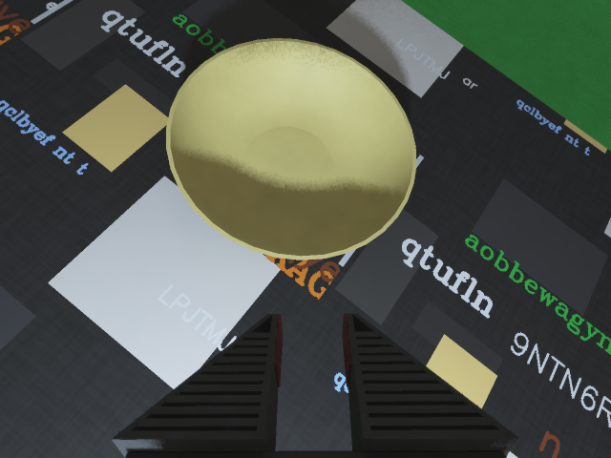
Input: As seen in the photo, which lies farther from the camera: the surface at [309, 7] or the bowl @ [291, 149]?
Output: the surface at [309, 7]
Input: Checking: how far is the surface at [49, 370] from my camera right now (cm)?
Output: 26.1 centimetres
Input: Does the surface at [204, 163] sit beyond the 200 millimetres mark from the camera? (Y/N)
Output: Y
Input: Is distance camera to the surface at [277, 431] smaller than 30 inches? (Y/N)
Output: Y
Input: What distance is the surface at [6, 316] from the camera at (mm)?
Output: 267 millimetres
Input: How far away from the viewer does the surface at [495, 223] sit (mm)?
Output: 362 millimetres
